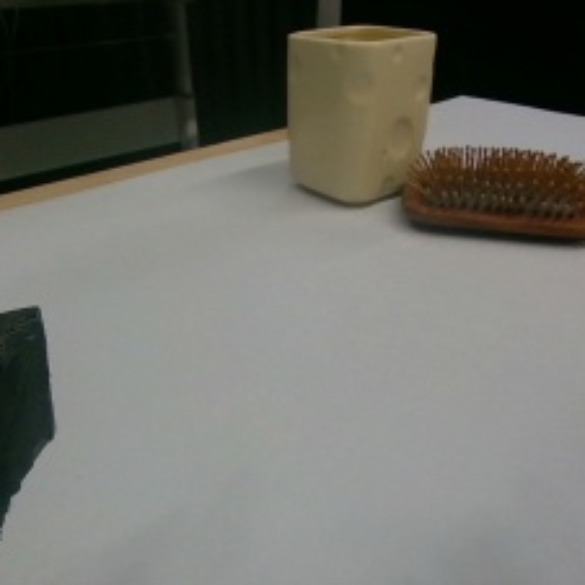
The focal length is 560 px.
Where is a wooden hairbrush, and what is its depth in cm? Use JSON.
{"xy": [477, 187], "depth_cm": 35.7}
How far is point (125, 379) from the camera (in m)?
0.249
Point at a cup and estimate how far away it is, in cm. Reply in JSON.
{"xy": [361, 66], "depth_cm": 35.6}
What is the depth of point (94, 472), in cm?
20.4
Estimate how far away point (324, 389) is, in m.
0.241
